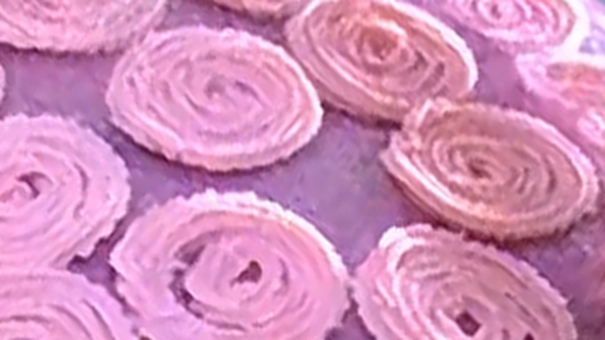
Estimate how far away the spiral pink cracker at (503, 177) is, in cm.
52.7
